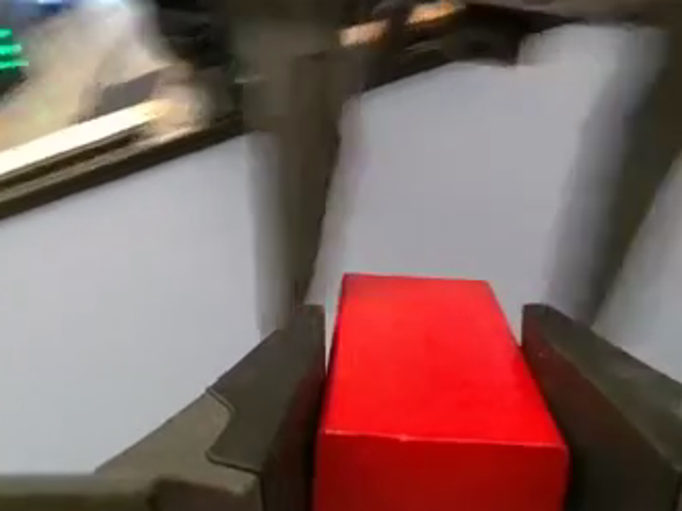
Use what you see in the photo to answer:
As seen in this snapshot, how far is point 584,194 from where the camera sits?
1.241 ft

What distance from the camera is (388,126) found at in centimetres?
51.7

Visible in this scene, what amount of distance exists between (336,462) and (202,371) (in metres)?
0.30

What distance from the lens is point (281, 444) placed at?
0.07 meters

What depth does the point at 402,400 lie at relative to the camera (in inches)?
3.50

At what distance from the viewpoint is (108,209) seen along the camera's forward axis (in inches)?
22.30

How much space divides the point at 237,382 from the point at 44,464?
0.32m

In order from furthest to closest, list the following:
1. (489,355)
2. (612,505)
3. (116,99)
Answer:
(116,99)
(489,355)
(612,505)

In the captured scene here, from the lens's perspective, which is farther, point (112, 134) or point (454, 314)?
point (112, 134)

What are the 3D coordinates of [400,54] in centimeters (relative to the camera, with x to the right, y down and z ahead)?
(5.2, -17.4, 57.0)

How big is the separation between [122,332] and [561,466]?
1.234ft

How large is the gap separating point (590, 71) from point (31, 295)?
443mm

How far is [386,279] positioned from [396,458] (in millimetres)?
53

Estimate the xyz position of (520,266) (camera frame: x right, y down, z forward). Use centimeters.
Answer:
(9.4, 0.6, 34.8)

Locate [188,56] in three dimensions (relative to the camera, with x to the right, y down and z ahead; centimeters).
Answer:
(-13.1, -17.2, 57.3)

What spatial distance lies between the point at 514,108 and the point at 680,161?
379mm

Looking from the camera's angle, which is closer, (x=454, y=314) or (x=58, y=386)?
(x=454, y=314)

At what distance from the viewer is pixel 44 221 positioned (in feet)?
1.93

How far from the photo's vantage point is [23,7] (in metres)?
4.93

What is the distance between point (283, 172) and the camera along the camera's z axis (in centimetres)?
12.2

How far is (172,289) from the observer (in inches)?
17.29

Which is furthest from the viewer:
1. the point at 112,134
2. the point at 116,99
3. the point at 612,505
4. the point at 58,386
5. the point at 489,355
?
the point at 116,99

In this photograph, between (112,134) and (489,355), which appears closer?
(489,355)
